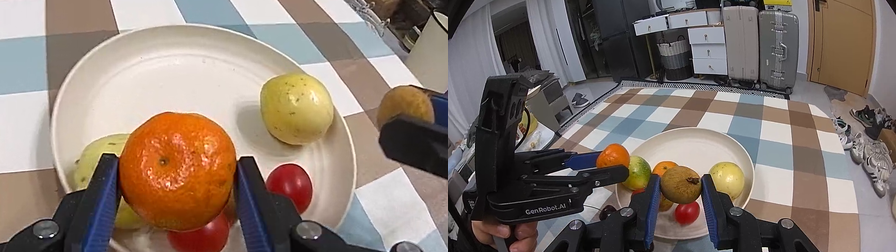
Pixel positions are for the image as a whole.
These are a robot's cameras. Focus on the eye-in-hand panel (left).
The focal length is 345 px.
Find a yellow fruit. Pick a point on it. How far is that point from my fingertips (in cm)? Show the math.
Where the fingertips would meet: at (176, 165), depth ~ 13.1 cm
Yellow fruit: at (297, 108), depth ~ 23.4 cm
Ahead = object depth - fingertip depth = 23.4 - 13.1 = 10.3 cm
Right of the fingertips ~ 8.6 cm
Down from the fingertips ~ -1.2 cm
Distance = sqrt(ahead**2 + right**2 + down**2) = sqrt(10.3**2 + 8.6**2 + (-1.2)**2) = 13.5 cm
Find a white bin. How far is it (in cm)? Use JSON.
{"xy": [443, 49], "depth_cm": 101.1}
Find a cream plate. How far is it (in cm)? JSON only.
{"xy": [187, 72], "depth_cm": 29.7}
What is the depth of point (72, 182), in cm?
18.8
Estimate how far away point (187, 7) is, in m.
0.384
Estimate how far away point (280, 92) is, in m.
0.242
